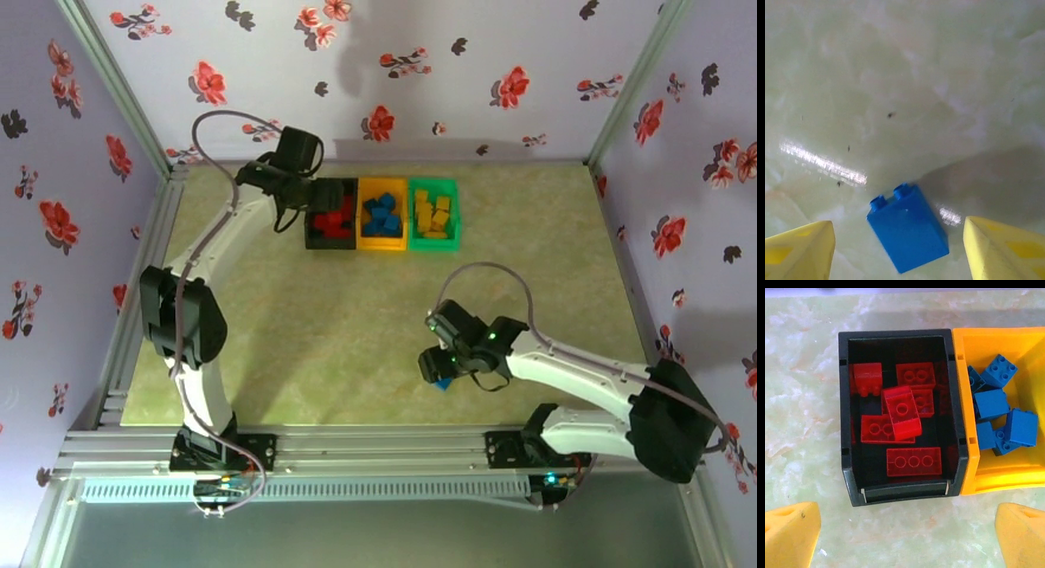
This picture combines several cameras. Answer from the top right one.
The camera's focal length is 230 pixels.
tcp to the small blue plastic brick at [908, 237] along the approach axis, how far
2.1 centimetres.

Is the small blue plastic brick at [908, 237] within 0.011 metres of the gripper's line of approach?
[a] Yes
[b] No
[b] No

